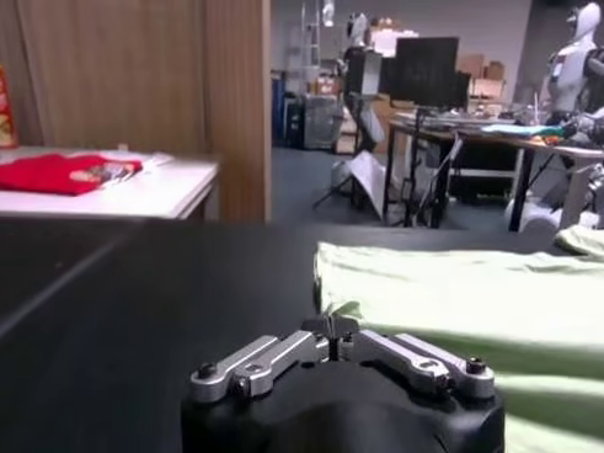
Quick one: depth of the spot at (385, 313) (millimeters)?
343 millimeters
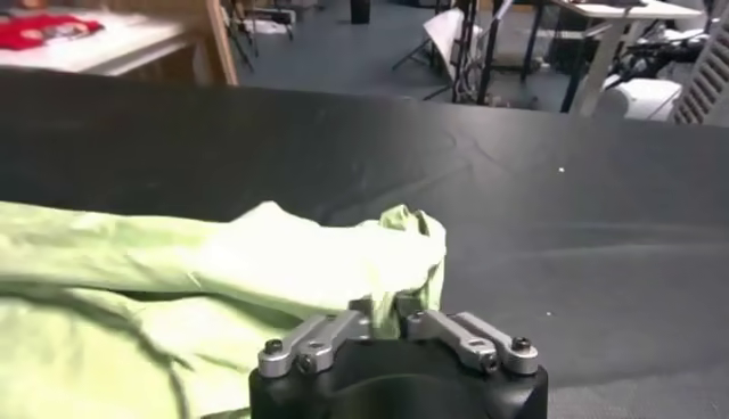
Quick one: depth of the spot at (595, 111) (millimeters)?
2434 millimeters
